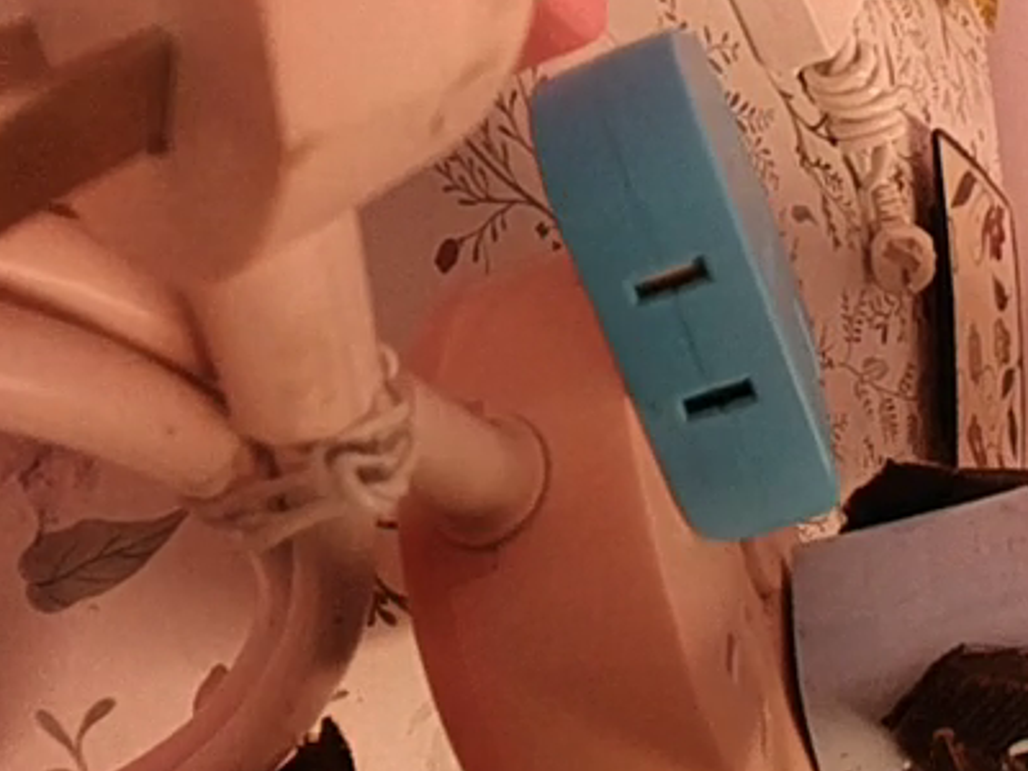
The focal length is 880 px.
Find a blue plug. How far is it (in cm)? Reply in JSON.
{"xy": [654, 188], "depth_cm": 7.7}
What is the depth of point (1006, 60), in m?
0.742
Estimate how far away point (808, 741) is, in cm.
11.2
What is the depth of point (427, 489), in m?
0.073
